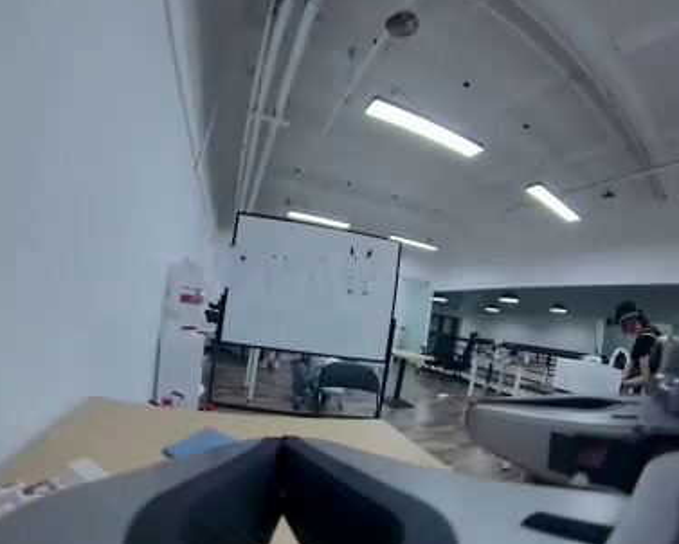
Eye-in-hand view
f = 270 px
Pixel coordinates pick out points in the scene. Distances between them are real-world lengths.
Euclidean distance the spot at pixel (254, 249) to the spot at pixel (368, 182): 3.8 m.
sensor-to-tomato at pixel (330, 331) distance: No tomato in view.
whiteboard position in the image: (312, 298)
